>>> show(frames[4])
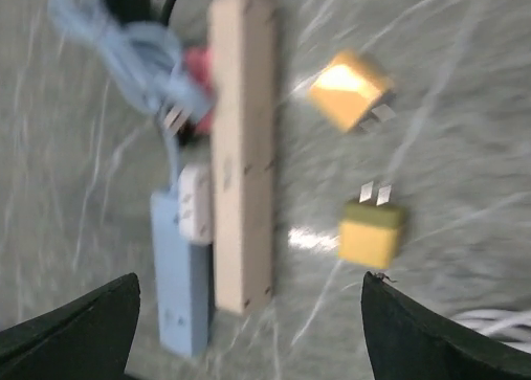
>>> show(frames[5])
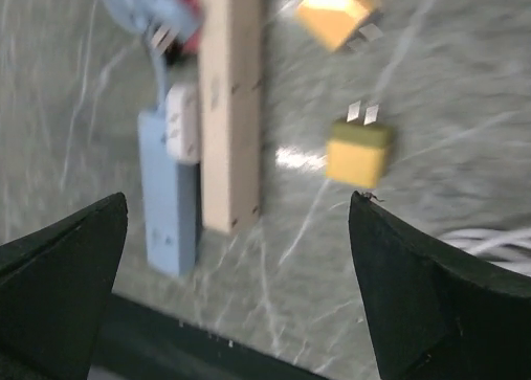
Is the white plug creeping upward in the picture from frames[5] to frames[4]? no
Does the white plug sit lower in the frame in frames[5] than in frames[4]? no
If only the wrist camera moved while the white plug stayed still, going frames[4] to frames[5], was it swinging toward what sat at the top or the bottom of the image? the bottom
